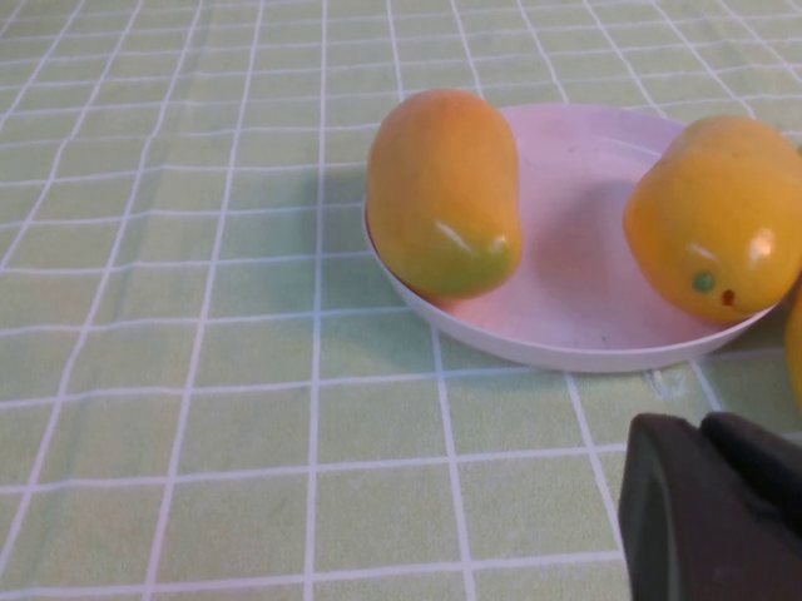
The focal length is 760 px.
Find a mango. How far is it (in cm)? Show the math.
Position in the image: (441, 194)
Edge pixels: (366, 198), (518, 191)
Apparent size = √((518 - 366)² + (198 - 191)²) = 152 px
Actual size ≈ 6.2 cm
Depth = focal length × actual size / apparent size = 760 × 6.2 / 152 = 31.0 cm
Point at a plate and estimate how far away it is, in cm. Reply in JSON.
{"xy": [578, 309], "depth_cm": 31.4}
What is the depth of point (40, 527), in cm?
24.9
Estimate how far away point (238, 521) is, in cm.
24.8
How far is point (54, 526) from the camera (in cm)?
24.9
